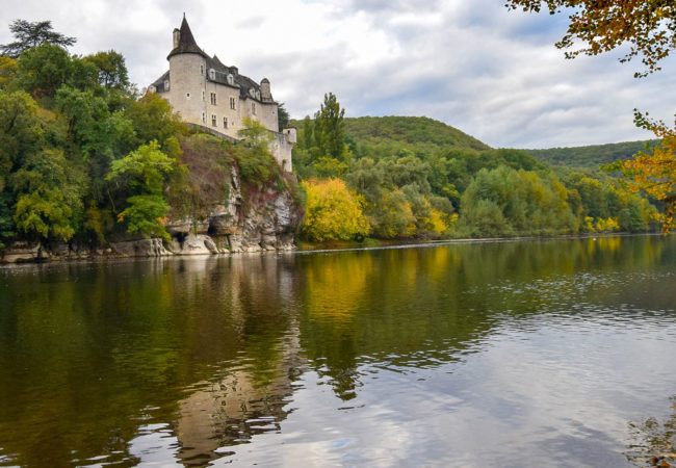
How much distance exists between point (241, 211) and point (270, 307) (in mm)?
55646

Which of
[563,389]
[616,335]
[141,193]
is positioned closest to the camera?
[563,389]

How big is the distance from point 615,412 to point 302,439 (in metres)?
5.43

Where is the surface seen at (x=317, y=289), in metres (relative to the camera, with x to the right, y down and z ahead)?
(-1.02, 2.81, 28.41)

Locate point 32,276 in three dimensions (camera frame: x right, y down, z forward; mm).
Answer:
(-20242, 2793, 37281)

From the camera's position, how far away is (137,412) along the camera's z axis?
32.5 feet

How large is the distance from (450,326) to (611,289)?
13.2 meters

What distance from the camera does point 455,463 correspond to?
25.5ft

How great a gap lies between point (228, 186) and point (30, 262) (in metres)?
26.2

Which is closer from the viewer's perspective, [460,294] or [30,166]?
[460,294]

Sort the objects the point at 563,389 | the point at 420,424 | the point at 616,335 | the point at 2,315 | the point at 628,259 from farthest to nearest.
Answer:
the point at 628,259
the point at 2,315
the point at 616,335
the point at 563,389
the point at 420,424

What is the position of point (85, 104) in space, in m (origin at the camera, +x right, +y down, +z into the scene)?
(-25.26, -12.97, 56.31)

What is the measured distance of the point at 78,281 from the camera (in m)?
33.1

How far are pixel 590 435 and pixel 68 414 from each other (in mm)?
8655

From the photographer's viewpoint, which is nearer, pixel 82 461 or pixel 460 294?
pixel 82 461

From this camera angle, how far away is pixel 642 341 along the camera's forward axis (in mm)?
15352

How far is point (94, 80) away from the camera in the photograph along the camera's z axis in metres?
62.8

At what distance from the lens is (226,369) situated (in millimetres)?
12766

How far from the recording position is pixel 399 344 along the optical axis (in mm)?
15289

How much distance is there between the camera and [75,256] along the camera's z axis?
58188 millimetres

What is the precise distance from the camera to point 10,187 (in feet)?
164

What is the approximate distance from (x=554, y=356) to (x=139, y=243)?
55163 mm

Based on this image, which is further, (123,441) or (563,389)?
(563,389)
